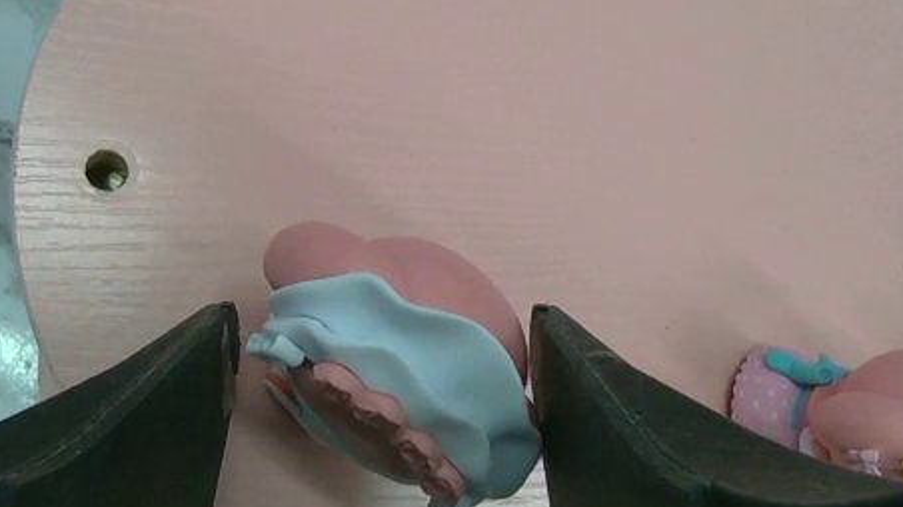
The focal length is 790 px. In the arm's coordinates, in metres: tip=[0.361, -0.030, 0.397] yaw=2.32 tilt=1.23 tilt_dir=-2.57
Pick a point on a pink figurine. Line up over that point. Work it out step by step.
Pink figurine: at (390, 342)
Where the gripper would land: (381, 325)
Gap right in the image ≈ -0.013 m
Gap up in the image ≈ -0.010 m
Image right, in the arm's axes = (cos(yaw), sin(yaw)) = (cos(2.32), sin(2.32)) = (-0.681, 0.732)
Image up, in the arm's axes = (-sin(yaw), cos(yaw)) = (-0.732, -0.681)
Move = gap right × image right + gap up × image up = -0.013 × (-0.681, 0.732) + (-0.010) × (-0.732, -0.681) = (0.016, -0.003) m
Goal = tip + move = (0.361, -0.030) + (0.016, -0.003) = (0.377, -0.033) m
Length of the move = √(0.016² + (-0.003)²) = 0.016 m
Lined up to begin with (within 0.02 m)? 0.016 < 0.02, so yes
